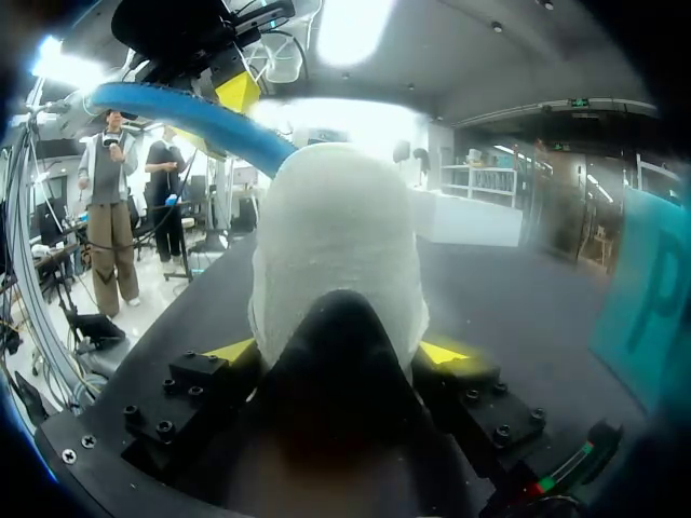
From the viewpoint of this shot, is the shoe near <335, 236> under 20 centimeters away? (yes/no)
yes
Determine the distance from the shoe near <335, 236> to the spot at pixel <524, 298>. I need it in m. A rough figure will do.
roughly 0.27 meters
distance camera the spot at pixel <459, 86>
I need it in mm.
roughly 3067 millimeters
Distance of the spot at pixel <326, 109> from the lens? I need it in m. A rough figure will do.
roughly 4.02 meters
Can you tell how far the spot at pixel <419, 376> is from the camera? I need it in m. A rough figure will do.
roughly 0.09 meters
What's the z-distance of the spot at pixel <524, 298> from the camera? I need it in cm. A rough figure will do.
roughly 21 centimeters
